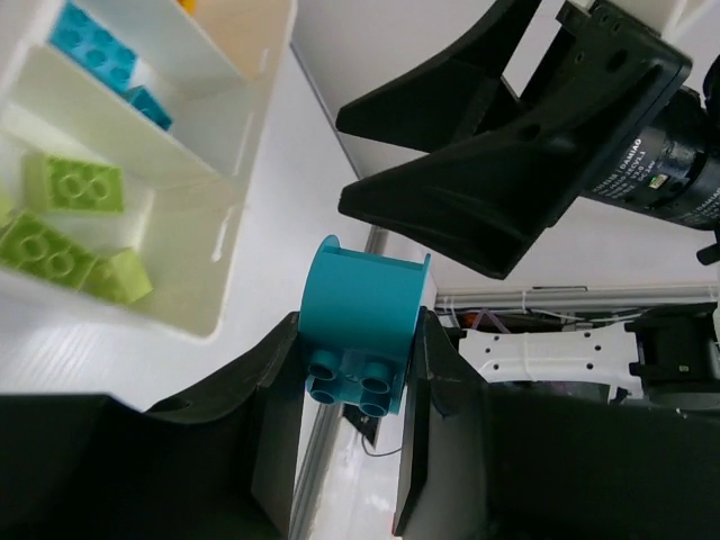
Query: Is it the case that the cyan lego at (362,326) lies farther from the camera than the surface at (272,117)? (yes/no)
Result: No
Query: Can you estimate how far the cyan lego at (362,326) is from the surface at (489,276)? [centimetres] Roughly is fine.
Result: Estimated: 10 cm.
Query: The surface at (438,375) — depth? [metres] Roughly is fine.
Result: Looks like 0.09 m.
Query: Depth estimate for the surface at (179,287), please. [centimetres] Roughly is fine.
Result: Roughly 29 cm.
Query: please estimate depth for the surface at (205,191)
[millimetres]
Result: Close to 309 mm.
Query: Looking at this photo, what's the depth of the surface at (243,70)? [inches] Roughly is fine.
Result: About 14 in from the camera.
